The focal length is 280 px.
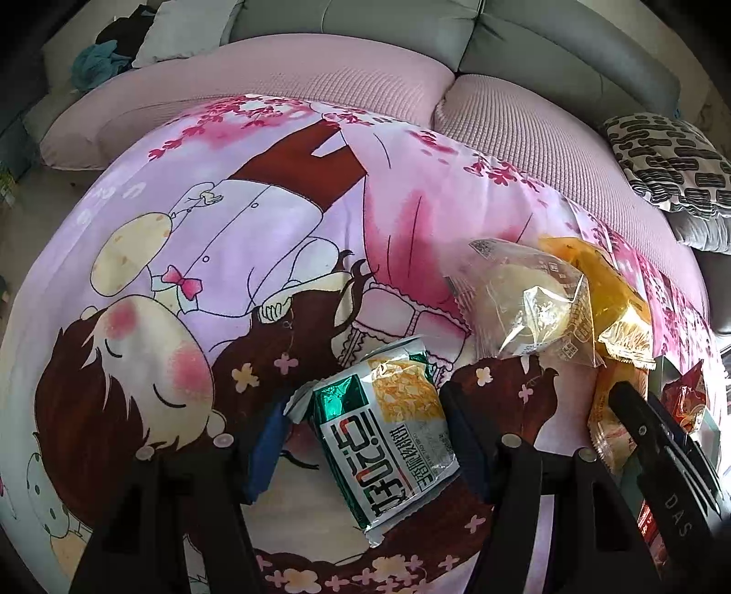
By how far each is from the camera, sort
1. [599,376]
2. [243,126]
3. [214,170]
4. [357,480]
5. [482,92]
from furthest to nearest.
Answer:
1. [482,92]
2. [243,126]
3. [214,170]
4. [599,376]
5. [357,480]

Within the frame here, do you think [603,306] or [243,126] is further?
[243,126]

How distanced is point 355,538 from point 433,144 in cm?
29.2

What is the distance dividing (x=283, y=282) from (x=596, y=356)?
0.550 ft

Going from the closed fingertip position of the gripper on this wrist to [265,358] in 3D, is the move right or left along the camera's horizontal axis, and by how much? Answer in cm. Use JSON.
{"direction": "left", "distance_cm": 4.5}

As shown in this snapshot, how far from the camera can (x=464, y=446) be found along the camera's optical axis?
8.2 cm

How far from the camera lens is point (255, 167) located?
0.166m

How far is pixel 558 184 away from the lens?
0.248 metres

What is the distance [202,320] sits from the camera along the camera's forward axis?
0.121m

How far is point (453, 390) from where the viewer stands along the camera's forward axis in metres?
0.101

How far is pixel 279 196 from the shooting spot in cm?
15.5

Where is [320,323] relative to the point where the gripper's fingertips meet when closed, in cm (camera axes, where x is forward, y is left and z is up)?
(0.3, 2.1, 3.0)

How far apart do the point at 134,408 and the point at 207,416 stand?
4.3 centimetres

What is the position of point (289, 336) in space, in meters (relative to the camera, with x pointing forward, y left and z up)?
(0.129, 0.035, -0.010)

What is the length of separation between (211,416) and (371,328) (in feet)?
0.289

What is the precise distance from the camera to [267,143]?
0.597 ft

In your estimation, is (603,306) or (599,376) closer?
(603,306)

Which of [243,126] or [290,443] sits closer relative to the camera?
[290,443]

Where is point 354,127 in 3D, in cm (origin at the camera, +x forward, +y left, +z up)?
(21.0, 0.8, 16.7)

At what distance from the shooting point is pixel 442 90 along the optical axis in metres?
0.412

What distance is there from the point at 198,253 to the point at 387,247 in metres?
0.105

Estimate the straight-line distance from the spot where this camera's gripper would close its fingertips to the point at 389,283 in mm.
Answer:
55

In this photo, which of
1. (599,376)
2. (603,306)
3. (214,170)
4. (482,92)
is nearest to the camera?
(603,306)

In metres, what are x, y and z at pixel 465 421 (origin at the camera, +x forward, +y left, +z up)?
(0.085, -0.034, -0.036)

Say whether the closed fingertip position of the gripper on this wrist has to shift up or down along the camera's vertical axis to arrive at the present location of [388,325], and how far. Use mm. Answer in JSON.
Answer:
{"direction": "up", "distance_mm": 30}

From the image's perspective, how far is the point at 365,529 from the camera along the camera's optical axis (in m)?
0.080

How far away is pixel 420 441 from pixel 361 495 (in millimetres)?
29
